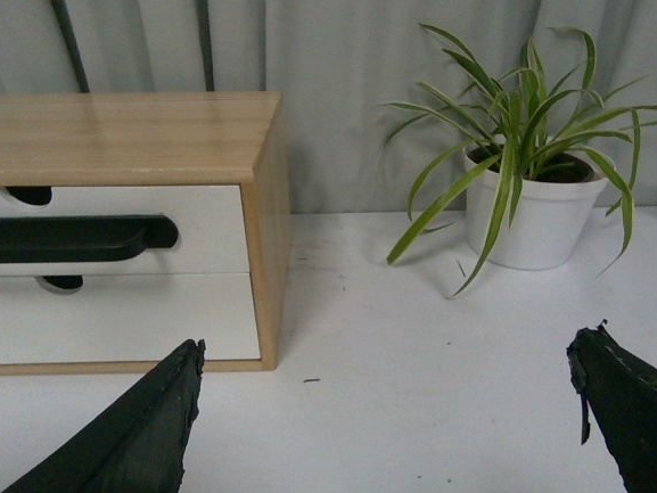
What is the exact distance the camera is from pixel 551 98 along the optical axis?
0.488 meters

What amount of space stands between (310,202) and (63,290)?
405 mm

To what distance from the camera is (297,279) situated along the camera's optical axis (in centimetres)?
57.7

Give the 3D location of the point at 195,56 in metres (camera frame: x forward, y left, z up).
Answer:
(0.564, 0.167, 0.238)

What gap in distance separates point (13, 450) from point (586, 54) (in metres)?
0.750

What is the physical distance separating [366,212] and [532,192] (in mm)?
279

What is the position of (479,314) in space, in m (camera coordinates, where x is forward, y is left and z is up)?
(0.513, -0.172, -0.077)

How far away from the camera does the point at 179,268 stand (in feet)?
1.224

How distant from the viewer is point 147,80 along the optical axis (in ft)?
1.957

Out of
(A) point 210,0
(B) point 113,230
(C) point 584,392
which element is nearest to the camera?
(C) point 584,392

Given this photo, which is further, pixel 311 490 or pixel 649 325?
pixel 649 325

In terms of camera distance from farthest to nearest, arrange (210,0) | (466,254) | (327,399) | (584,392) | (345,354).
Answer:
(466,254)
(210,0)
(345,354)
(327,399)
(584,392)

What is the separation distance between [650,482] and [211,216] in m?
0.313

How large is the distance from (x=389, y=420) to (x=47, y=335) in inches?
12.51

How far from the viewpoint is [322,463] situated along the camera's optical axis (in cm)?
36.1

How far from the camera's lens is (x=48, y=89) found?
23.62 inches

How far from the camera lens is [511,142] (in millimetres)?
516

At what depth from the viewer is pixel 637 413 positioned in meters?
0.081

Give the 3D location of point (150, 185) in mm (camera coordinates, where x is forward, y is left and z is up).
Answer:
(335, 131, 46)

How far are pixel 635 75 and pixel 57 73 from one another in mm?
760

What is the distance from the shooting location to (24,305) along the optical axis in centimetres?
39.2

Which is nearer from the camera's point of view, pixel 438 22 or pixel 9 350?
pixel 9 350
